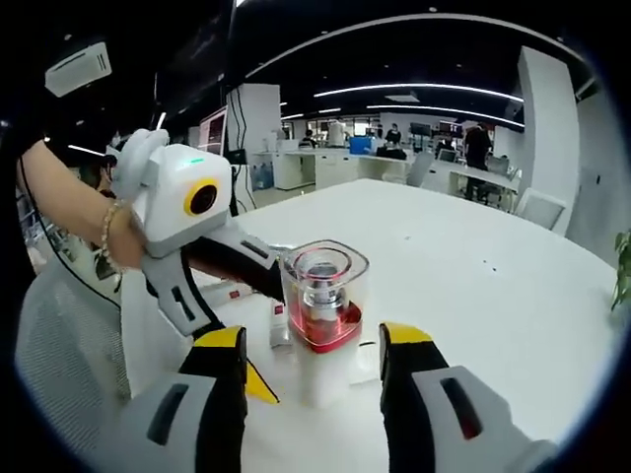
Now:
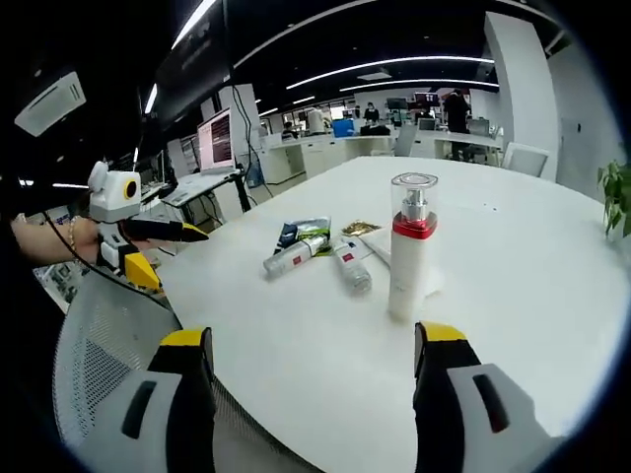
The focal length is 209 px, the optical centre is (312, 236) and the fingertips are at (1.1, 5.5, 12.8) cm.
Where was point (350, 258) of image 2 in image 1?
[280, 312]
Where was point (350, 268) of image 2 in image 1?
[279, 324]
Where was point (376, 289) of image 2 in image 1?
[295, 360]
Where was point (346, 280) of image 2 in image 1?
[271, 335]
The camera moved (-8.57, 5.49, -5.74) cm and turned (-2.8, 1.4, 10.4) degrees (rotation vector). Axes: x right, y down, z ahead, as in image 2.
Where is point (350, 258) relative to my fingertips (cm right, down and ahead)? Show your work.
Match in image 1: (280, 312)
Lens distortion: small
With the camera's turn undone = (280, 312) rotated by (2.8, -1.4, -10.4) degrees = (289, 306)
Disparity in x = 289 - 350 = -61 px
Pixels from centre = 289 - 312 = -23 px
Depth = (focal length * move right - pixels from centre * move ahead) / disparity = (209 * (-8.57) - (-23) * (-5.74)) / (-61) = (-1791.13 - 132.02) / (-61) = -1923.15 / (-61) = 31.5 cm
Right of the camera = (x - centre x) * depth / focal length = (350 - 312) * 31.5 / 209 = 5.7 cm
Down from the camera = (y - centre y) * depth / focal length = (258 - 236) * 31.5 / 209 = 3.3 cm
Offset = (right, down, depth) - fingertips = (5.7, 3.3, 31.5) - (1.1, 5.5, 12.8) = (4.6, -2.2, 18.7) cm
Would closing now pinch that exact spot? no
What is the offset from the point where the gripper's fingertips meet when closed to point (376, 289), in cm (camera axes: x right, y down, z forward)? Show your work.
Match in image 1: (295, 360)
Lens distortion: noticeable, but triangulation still works here
With the camera's turn undone = (295, 360) rotated by (2.8, -1.4, -10.4) degrees = (312, 348)
Disparity in x = 312 - 376 = -64 px
Pixels from centre = 312 - 312 = 0 px
Depth = (focal length * move right - pixels from centre * move ahead) / disparity = (209 * (-8.57) - 0 * (-5.74)) / (-64) = (-1791.13 - 0) / (-64) = -1791.13 / (-64) = 28.0 cm
Right of the camera ≈ 9.0 cm
Down from the camera ≈ 7.4 cm
Offset = (right, down, depth) - fingertips = (9.0, 7.4, 28.0) - (1.1, 5.5, 12.8) = (7.9, 1.9, 15.2) cm
Would closing now pinch that exact spot? no
